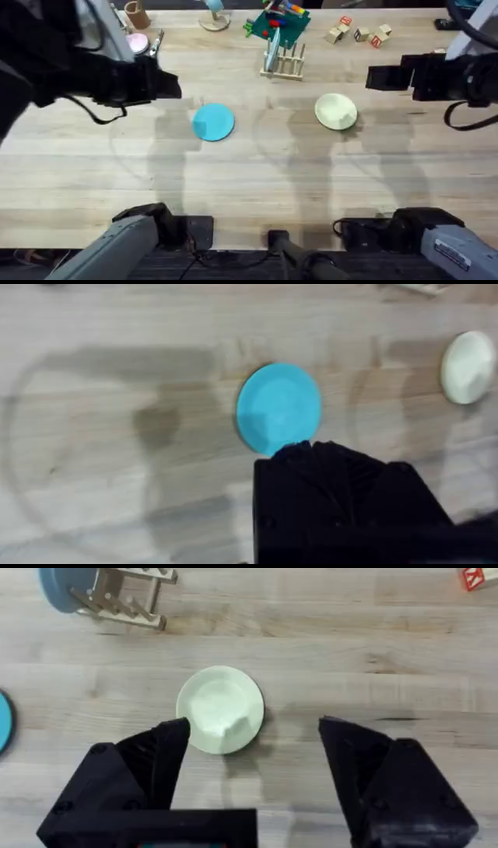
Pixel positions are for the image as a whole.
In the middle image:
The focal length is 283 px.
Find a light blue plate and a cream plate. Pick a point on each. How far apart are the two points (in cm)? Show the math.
Light blue plate: at (277, 408), depth ≈ 35.3 cm
Cream plate: at (468, 366), depth ≈ 45.9 cm
Offset across the image ≈ 33.0 cm
Depth offset = 45.9 − 35.3 = 10.6 cm
Total distance = √(offset across the image² + depth offset²) = √(33.0² + 10.6²) = 34.7 cm
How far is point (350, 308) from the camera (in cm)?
37.3
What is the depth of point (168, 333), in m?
0.300
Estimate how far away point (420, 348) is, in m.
0.426
